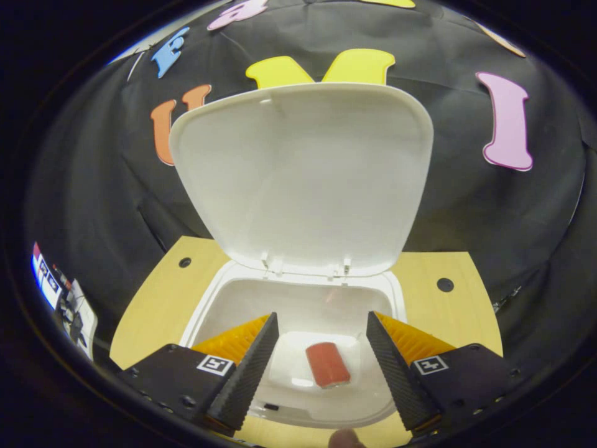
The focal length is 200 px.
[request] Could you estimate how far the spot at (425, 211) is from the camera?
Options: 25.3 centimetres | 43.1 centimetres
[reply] 43.1 centimetres
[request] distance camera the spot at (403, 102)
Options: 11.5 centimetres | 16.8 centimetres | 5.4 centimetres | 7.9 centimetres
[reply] 7.9 centimetres
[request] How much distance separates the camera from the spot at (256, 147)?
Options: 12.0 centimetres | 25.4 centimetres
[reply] 12.0 centimetres
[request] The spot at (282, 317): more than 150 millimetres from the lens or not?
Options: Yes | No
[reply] Yes
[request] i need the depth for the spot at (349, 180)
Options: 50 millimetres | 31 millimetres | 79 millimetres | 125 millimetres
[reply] 125 millimetres
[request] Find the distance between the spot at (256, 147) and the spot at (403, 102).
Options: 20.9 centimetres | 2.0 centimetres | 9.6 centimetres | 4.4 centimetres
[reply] 9.6 centimetres
